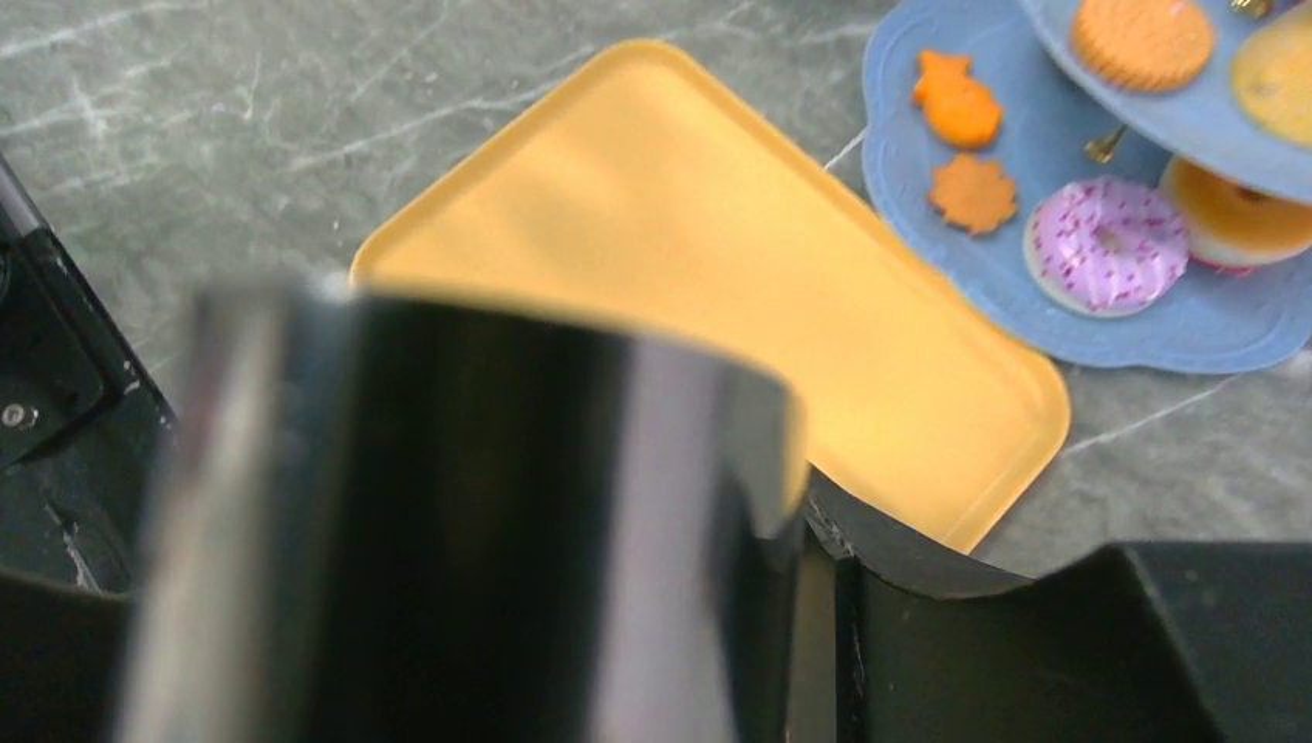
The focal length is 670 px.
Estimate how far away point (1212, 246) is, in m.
0.310
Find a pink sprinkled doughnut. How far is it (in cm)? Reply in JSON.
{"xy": [1105, 231], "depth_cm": 30.8}
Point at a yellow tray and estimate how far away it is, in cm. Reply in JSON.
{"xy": [639, 212], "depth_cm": 35.4}
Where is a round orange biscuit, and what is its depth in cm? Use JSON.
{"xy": [1141, 39], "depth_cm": 23.9}
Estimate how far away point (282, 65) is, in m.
0.387
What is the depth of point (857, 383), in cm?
32.4
